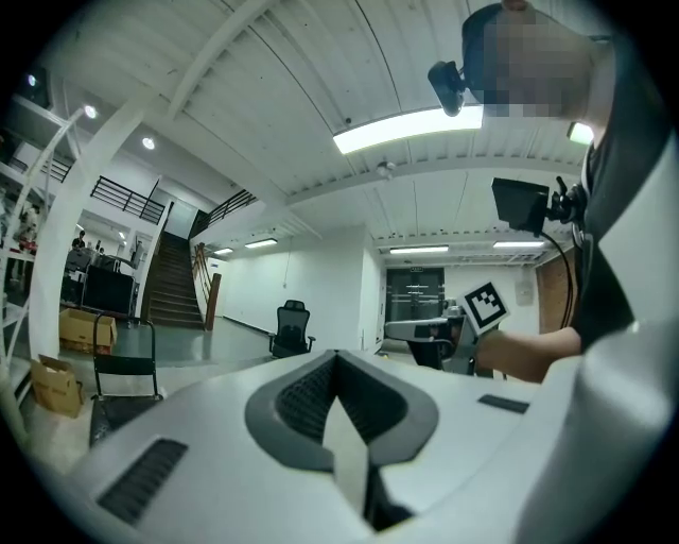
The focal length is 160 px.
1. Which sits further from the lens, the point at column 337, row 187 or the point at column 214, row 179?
The point at column 214, row 179.
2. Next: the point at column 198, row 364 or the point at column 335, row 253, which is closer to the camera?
The point at column 198, row 364.
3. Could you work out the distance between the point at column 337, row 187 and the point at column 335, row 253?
5 ft.
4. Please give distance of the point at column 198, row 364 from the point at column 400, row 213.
12 ft.
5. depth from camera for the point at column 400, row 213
9 ft.
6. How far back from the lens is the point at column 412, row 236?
11 ft.
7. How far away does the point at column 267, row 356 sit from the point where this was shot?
7 ft.
